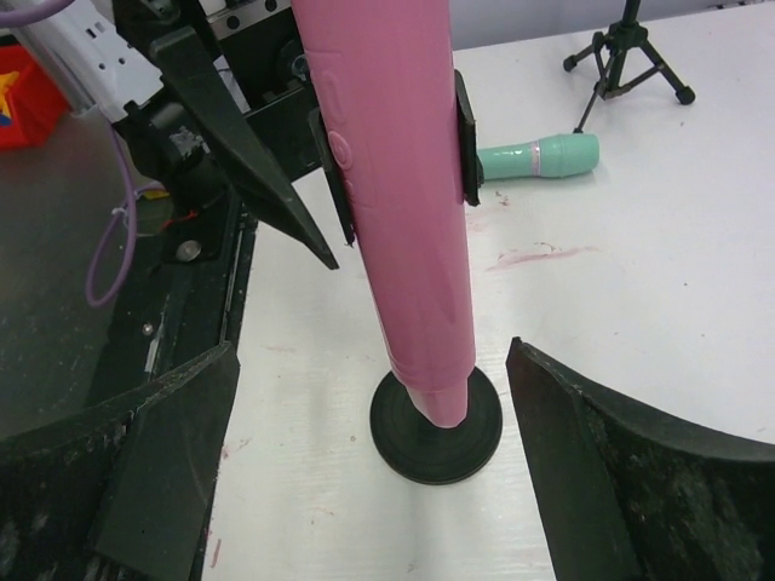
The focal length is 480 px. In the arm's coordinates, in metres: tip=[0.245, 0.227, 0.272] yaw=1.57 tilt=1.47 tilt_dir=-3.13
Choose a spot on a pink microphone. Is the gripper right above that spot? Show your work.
Pink microphone: at (378, 55)
Spot straight below the gripper: (424, 509)
Gap right in the image ≈ 0.014 m, after correcting for the viewing angle (in raw pixels, the point is left of the landing spot)
Gap up in the image ≈ 0.030 m
Image right, in the arm's axes = (cos(yaw), sin(yaw)) = (cos(1.57), sin(1.57)) = (0.001, 1.000)
Image up, in the arm's axes = (-sin(yaw), cos(yaw)) = (-1.000, 0.001)
Move = gap right × image right + gap up × image up = 0.014 × (0.001, 1.000) + 0.030 × (-1.000, 0.001) = (-0.030, 0.014) m
Target = tip + move = (0.245, 0.227) + (-0.030, 0.014) = (0.215, 0.241) m
Distance to move = √((-0.030)² + 0.014²) = 0.033 m
Lined up (within 0.02 m)? 0.033 ≥ 0.02, so no
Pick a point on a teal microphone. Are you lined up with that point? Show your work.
Teal microphone: at (561, 156)
Spot straight below the gripper: (424, 509)
Gap right in the image ≈ 0.165 m
Gap up in the image ≈ 0.331 m
Image right, in the arm's axes = (cos(yaw), sin(yaw)) = (cos(1.57), sin(1.57)) = (0.001, 1.000)
Image up, in the arm's axes = (-sin(yaw), cos(yaw)) = (-1.000, 0.001)
Move = gap right × image right + gap up × image up = 0.165 × (0.001, 1.000) + 0.331 × (-1.000, 0.001) = (-0.331, 0.165) m
Target = tip + move = (0.245, 0.227) + (-0.331, 0.165) = (-0.086, 0.392) m
Distance to move = √((-0.331)² + 0.165²) = 0.370 m
Lined up (within 0.02 m)? 0.370 ≥ 0.02, so no
